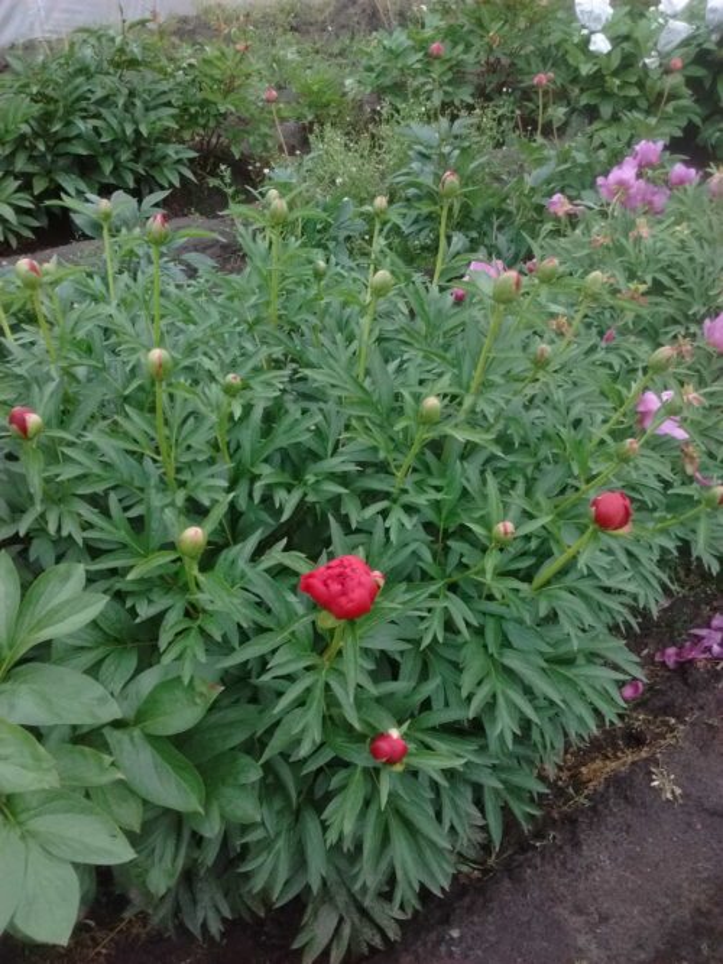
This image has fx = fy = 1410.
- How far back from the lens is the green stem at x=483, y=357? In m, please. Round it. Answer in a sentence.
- Its depth is about 1.5 m.
